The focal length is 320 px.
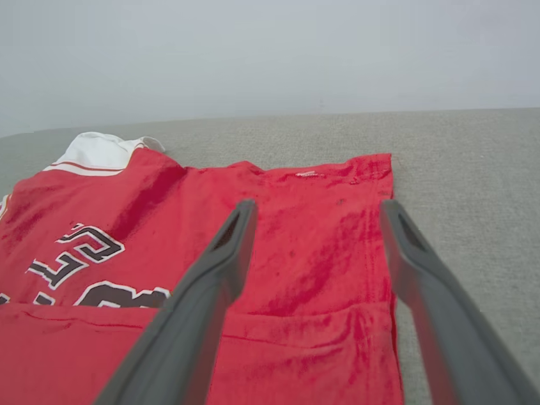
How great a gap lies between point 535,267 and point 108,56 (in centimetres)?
74.6

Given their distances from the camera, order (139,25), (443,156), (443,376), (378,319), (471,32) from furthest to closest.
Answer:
(139,25) > (471,32) > (443,156) > (378,319) > (443,376)

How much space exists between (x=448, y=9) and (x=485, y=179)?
0.33 metres

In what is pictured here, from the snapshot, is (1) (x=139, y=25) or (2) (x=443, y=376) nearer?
(2) (x=443, y=376)

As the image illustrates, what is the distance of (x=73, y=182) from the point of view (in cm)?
36.1

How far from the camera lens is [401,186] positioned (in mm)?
263

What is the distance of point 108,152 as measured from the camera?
389mm

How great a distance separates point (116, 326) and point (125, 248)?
2.84 inches

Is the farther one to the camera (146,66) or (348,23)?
(146,66)

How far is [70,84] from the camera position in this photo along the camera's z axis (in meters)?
0.72

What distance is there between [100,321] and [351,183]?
214 millimetres

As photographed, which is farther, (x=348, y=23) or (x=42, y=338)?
(x=348, y=23)

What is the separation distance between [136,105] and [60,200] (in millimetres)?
423

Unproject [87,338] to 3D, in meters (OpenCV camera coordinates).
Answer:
(-0.118, 0.089, 0.222)

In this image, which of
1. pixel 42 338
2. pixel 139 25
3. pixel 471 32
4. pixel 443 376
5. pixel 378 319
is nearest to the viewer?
pixel 443 376

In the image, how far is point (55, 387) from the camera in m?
0.20

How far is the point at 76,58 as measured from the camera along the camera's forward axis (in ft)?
2.19

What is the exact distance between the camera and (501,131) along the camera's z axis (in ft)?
0.99

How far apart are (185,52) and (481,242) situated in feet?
1.89

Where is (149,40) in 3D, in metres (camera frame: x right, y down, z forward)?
(-0.219, -0.298, 0.592)

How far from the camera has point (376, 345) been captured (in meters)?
0.17

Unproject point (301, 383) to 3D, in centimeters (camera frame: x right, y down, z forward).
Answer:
(1.7, 9.8, 17.0)

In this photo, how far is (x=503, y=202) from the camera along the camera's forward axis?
22.5 centimetres
